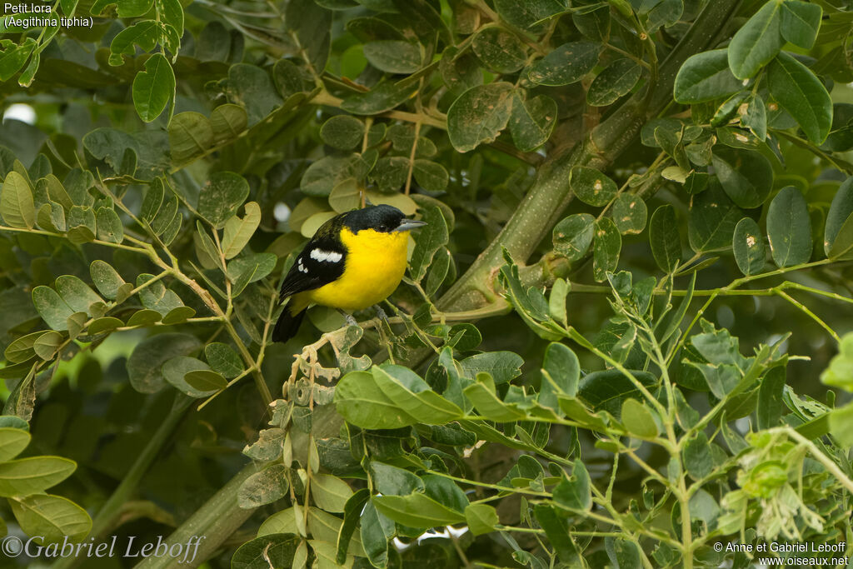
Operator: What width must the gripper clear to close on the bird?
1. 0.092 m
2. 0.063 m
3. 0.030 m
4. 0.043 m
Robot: 2
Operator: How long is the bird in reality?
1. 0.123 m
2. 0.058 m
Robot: 1
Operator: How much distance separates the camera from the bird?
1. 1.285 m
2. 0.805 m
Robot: 2
